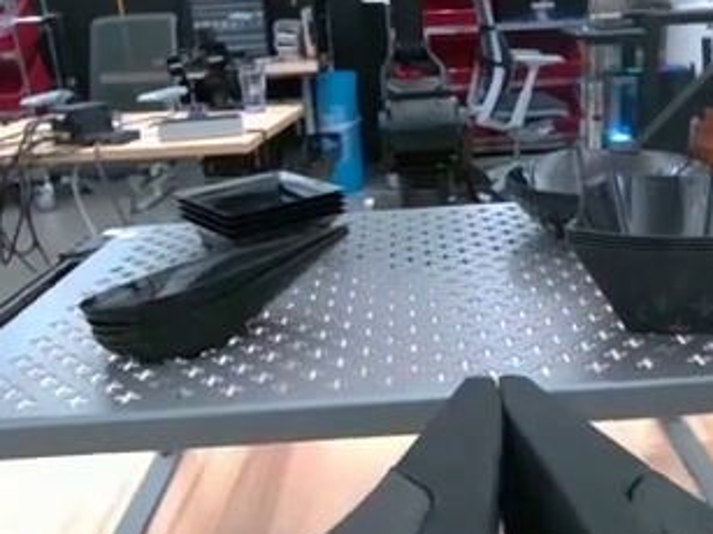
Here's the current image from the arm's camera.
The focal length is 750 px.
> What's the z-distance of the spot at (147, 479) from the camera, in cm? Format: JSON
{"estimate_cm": 43.4}
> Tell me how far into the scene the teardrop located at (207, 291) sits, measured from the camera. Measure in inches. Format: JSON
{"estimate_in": 10.1}
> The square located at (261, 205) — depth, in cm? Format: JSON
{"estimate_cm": 35.6}
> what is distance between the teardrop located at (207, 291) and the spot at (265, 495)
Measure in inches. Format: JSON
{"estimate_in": 7.8}
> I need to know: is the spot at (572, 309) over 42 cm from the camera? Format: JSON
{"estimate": false}
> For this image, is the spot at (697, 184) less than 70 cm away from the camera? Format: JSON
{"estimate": true}
